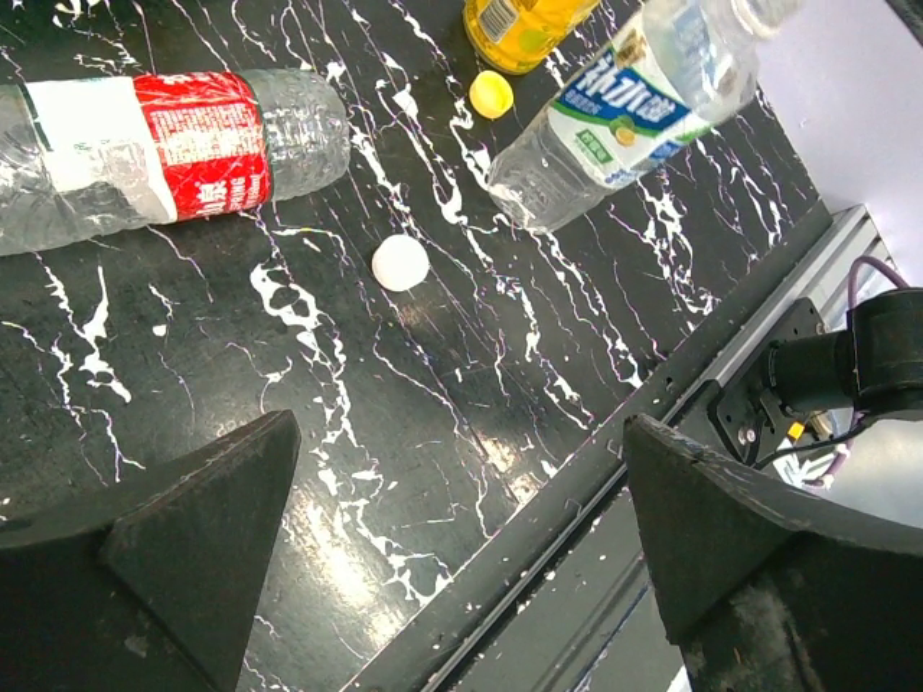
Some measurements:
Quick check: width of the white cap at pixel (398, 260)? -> About 3.3 cm
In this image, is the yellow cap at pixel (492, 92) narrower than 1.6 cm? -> No
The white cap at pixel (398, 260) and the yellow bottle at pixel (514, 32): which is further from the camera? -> The yellow bottle
